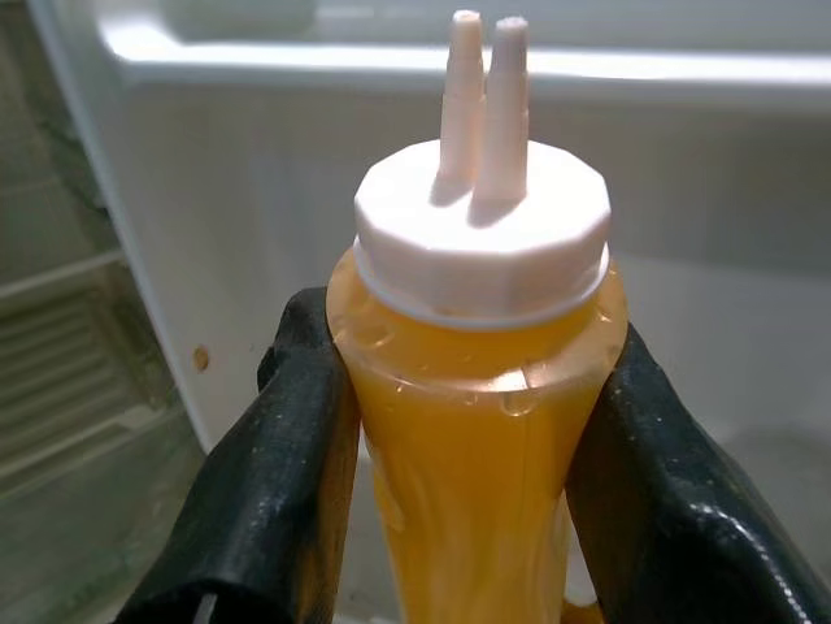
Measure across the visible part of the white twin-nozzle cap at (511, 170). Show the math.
True size ~ 3.0 cm
Edges: (370, 170), (592, 170)
Size in the image = 592 - 370 = 222 px
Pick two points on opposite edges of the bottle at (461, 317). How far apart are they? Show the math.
True size ~ 4.2 cm
Edges: (327, 317), (626, 317)
Size in the image = 626 - 327 = 299 px
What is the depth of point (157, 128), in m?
0.21
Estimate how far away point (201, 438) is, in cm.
29.9
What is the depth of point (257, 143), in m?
0.25
